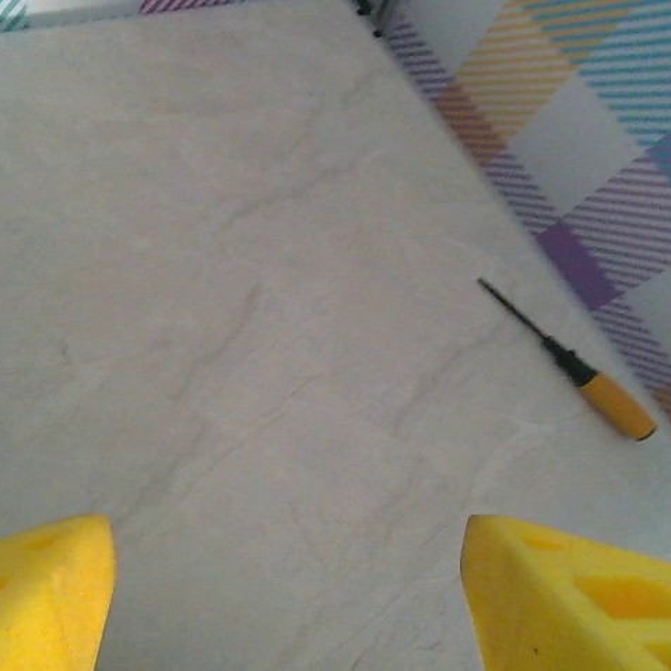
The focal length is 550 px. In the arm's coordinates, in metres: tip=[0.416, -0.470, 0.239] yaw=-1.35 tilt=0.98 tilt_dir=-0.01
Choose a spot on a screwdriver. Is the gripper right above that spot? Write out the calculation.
Screwdriver: pixel (601, 392)
Going straight down, the gripper lands at: (147, 600)
Offset right in the image ≈ 0.302 m
Offset up in the image ≈ 0.136 m
Image right, in the arm's axes = (cos(yaw), sin(yaw)) = (cos(-1.35), sin(-1.35)) = (0.219, -0.976)
Image up, in the arm's axes = (-sin(yaw), cos(yaw)) = (0.976, 0.219)
Move = offset right × image right + offset up × image up = 0.302 × (0.219, -0.976) + 0.136 × (0.976, 0.219) = (0.199, -0.265) m
Target = tip + move = (0.416, -0.470) + (0.199, -0.265) = (0.615, -0.735) m
Distance to move = √(0.199² + (-0.265)²) = 0.331 m
Lined up (within 0.02 m)? 0.331 ≥ 0.02, so no
